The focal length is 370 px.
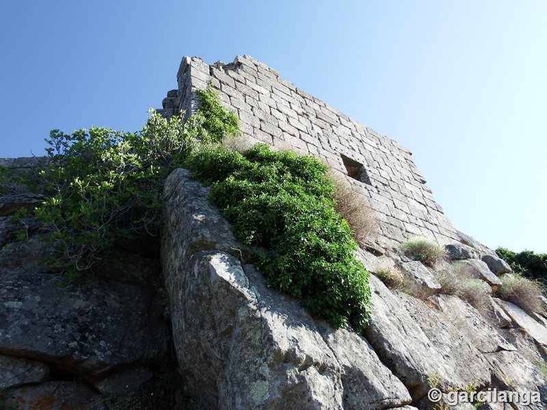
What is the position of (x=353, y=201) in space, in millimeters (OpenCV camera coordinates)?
(1174, -45, 5352)

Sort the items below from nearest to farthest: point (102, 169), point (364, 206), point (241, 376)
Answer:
point (241, 376), point (102, 169), point (364, 206)

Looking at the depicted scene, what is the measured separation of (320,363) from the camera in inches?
99.7

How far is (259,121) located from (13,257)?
448 centimetres

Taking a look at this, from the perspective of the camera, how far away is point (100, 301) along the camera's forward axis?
3.55m

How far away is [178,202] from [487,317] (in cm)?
461

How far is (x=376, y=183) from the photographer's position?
7.99 m

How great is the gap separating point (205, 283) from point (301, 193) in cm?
170

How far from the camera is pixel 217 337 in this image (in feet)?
9.12

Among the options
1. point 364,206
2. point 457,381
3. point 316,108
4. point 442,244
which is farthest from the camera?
point 316,108

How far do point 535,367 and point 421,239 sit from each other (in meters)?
2.39

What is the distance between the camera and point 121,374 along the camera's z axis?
3219 mm

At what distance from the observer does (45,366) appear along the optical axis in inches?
119

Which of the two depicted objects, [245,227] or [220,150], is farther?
[220,150]

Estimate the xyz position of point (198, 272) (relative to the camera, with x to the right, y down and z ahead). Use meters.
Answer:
(-0.62, 0.56, 3.02)

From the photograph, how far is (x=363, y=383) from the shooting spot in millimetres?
2646

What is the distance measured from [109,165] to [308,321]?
2909 millimetres

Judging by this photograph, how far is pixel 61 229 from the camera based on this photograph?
3734 millimetres

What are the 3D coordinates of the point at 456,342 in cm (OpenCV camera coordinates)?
(200, 150, 400)

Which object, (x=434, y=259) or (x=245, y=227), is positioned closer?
(x=245, y=227)

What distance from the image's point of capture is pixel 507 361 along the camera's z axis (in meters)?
4.38

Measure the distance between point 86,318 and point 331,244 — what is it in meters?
2.35

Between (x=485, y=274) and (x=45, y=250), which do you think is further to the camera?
(x=485, y=274)
